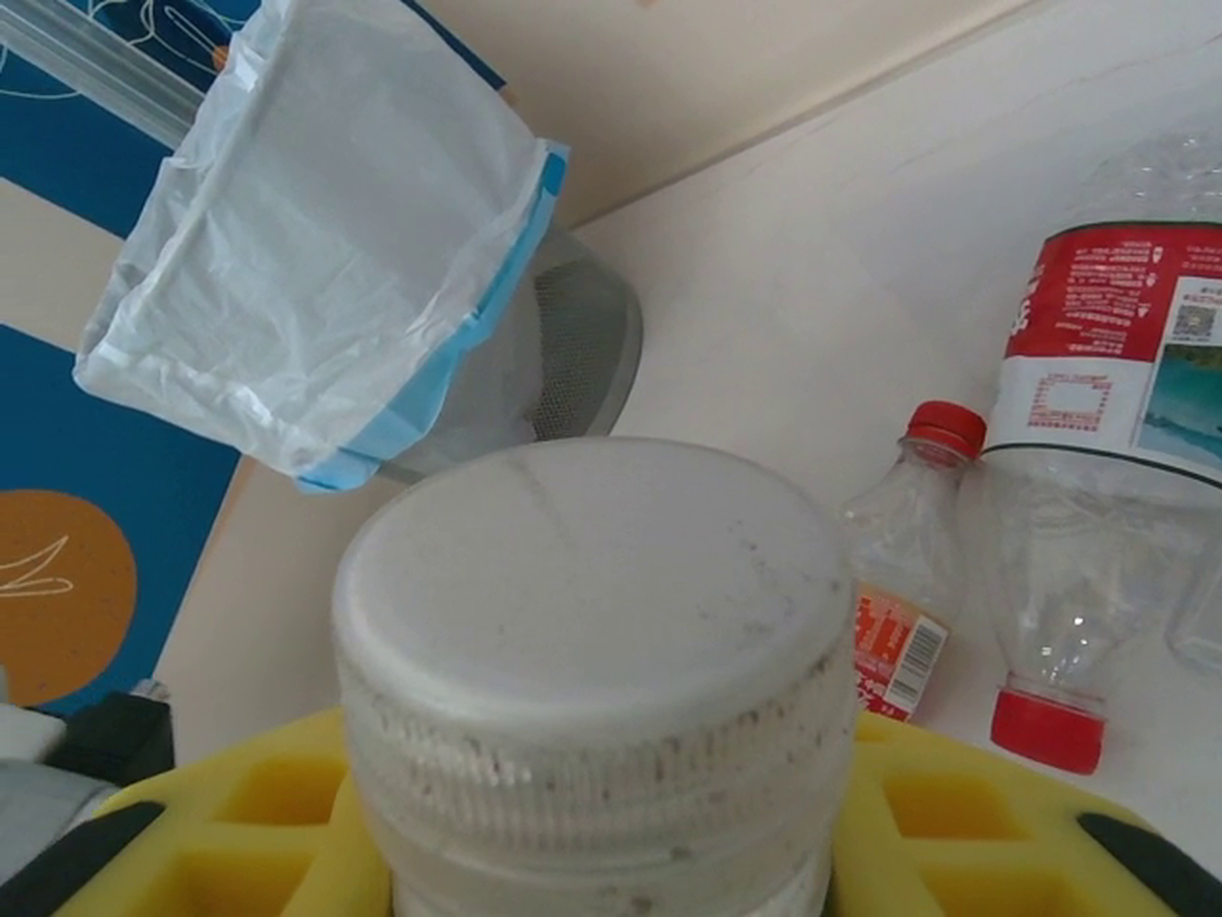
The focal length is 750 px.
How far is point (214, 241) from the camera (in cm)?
33.4
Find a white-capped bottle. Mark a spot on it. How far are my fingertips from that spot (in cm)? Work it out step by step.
Where the fingertips would meet: pixel (618, 727), depth: about 9.4 cm
White-capped bottle: pixel (583, 575), depth: about 5.8 cm
Forward = object depth - fingertip depth = 5.8 - 9.4 = -3.6 cm
Right of the fingertips: about -0.3 cm
Down from the fingertips: about -2.5 cm
Straight-line distance = sqrt(forward^2 + right^2 + down^2) = sqrt((-3.6)^2 + (-0.3)^2 + (-2.5)^2) = 4.4 cm
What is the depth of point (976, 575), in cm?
29.6
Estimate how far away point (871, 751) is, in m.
0.073
